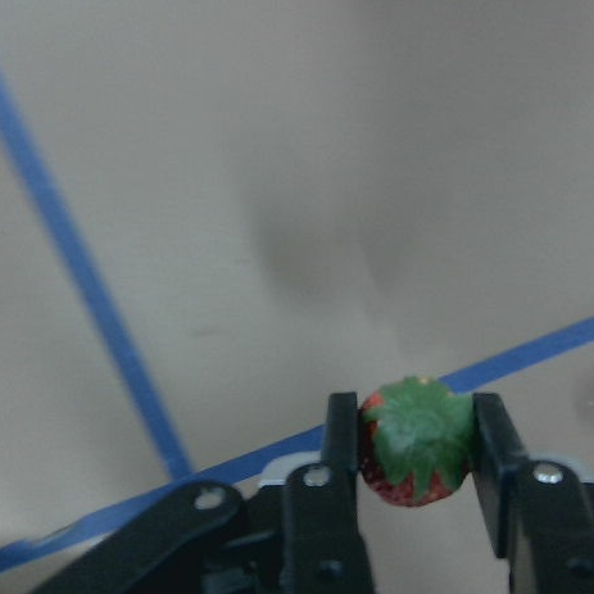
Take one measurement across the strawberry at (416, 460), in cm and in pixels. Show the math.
True size: about 3.1 cm
Opposite edges: (416, 377), (416, 506)
Apparent size = 506 - 377 = 129 px
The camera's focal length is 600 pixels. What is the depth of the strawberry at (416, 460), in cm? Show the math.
Distance from the camera = focal length * true size / apparent size = 600 * 3.1 / 129 = 14.4 cm
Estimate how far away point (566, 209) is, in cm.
23.0
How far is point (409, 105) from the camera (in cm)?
21.4
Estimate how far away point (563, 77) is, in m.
0.221
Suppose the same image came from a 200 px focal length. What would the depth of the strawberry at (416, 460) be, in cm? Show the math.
Distance from the camera = focal length * true size / apparent size = 200 * 3.1 / 129 = 4.8 cm
